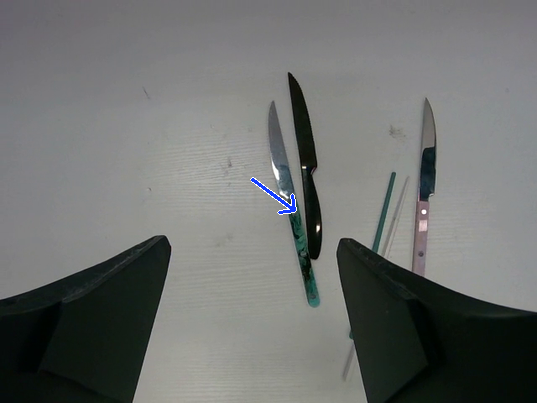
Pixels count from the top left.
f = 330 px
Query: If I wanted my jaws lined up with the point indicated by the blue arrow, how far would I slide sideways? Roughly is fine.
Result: right 4 cm
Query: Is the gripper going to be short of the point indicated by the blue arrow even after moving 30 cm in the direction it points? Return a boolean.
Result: false
